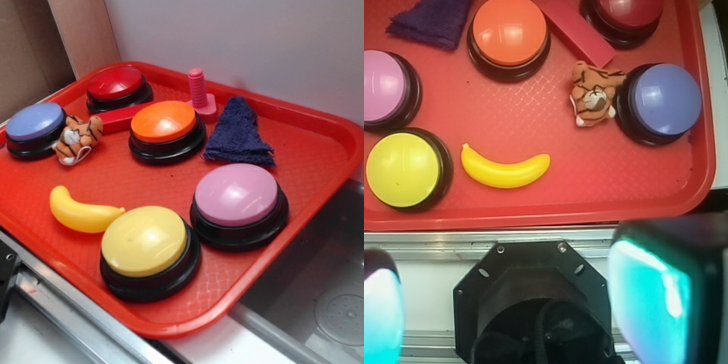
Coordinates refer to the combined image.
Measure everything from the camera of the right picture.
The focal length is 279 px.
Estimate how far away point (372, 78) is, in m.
0.256
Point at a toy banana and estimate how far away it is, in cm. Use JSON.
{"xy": [505, 167], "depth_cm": 27.5}
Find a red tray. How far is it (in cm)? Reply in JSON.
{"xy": [520, 212], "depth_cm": 28.0}
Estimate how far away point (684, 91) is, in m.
0.259
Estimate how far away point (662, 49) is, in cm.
29.2
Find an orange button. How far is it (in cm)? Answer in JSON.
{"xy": [509, 31], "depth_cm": 25.7}
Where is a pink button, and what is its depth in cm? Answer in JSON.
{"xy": [374, 88], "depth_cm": 25.7}
